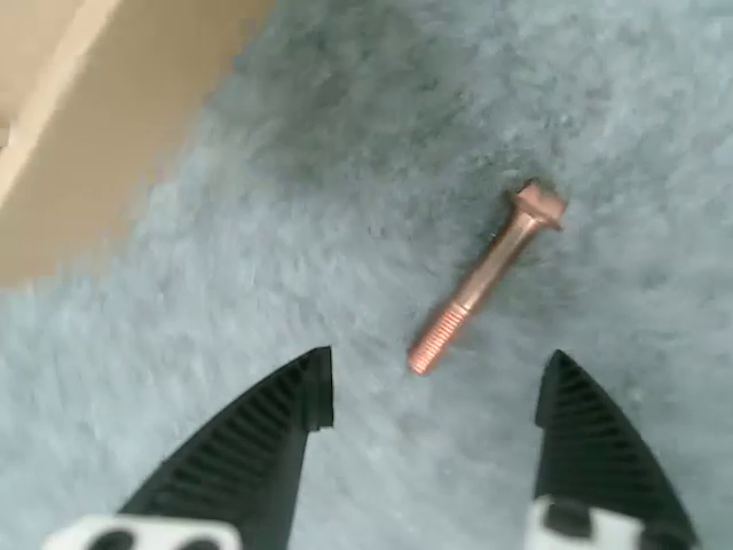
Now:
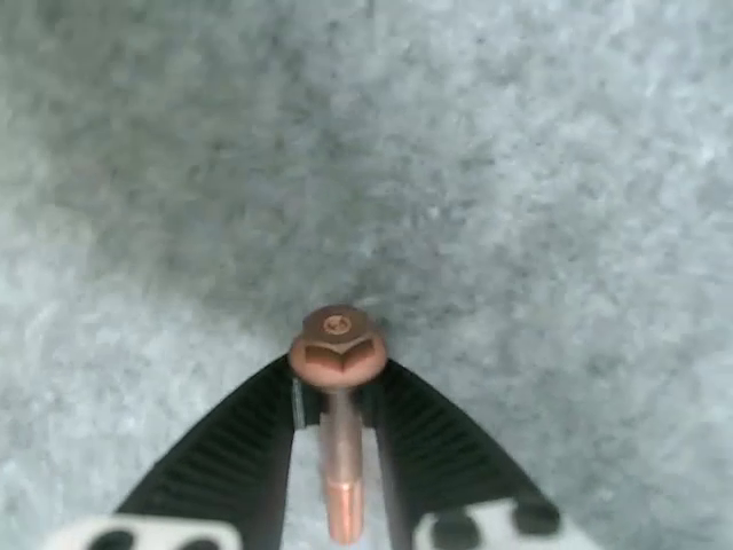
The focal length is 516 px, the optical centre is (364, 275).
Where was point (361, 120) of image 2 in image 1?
[531, 46]
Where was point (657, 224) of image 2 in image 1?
[712, 174]
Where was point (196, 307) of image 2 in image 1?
[370, 151]
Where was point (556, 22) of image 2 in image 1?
[673, 16]
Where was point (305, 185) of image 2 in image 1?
[478, 80]
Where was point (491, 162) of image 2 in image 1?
[609, 97]
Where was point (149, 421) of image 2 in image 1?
[300, 234]
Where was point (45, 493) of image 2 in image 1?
[194, 275]
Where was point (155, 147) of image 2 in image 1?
[390, 29]
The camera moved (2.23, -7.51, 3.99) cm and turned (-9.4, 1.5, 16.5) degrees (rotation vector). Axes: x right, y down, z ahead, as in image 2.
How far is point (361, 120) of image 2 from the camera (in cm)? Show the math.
In image 1: (531, 46)
Lens distortion: small
Corrected for the turn = (531, 46) rotated by (9.4, -1.5, -16.5) degrees = (441, -103)
Shift in y = -103 - 120 = -223 px
Pixels from centre = -103 - 275 = -378 px
Depth = (focal length * move down - pixels from centre * move ahead) / shift = (516 * (-7.51) - (-378) * 3.99) / (-223) = (-3875.16 - (-1508.22)) / (-223) = -2366.94 / (-223) = 10.6 cm
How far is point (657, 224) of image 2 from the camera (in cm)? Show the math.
In image 1: (712, 174)
Lens distortion: small
Corrected for the turn = (712, 174) rotated by (9.4, -1.5, -16.5) degrees = (657, -14)
Shift in y = -14 - 224 = -238 px
Pixels from centre = -14 - 275 = -289 px
Depth = (focal length * move down - pixels from centre * move ahead) / shift = (516 * (-7.51) - (-289) * 3.99) / (-238) = (-3875.16 - (-1153.11)) / (-238) = -2722.05 / (-238) = 11.4 cm
